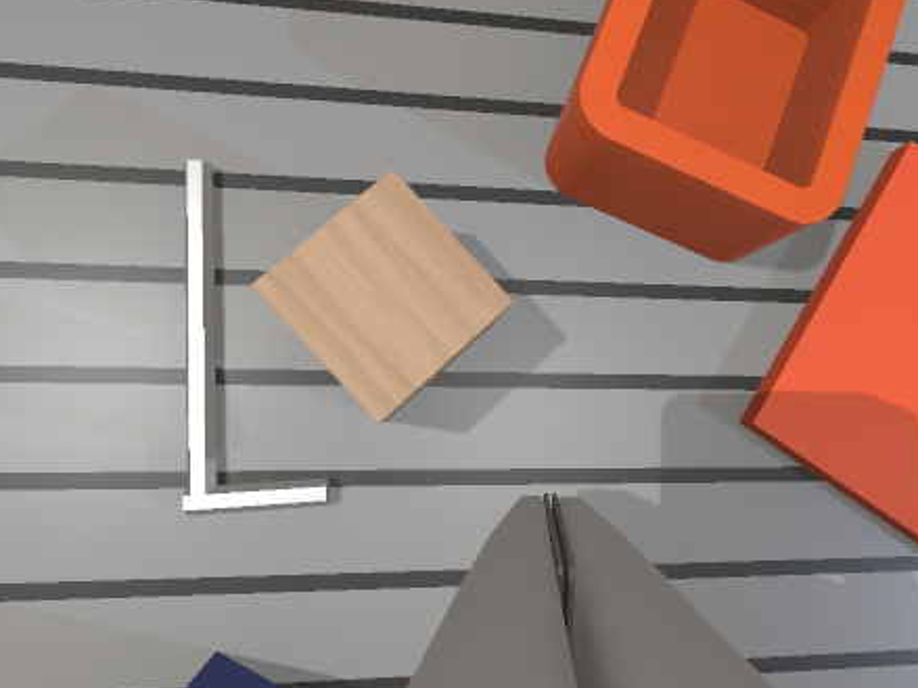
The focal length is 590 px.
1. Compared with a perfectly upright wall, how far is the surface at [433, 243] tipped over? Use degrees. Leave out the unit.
90
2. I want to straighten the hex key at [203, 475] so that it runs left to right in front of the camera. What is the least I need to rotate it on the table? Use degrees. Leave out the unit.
87
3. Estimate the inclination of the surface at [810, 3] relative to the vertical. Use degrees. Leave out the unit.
0
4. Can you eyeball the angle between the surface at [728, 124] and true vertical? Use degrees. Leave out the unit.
90
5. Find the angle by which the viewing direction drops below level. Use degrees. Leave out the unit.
82
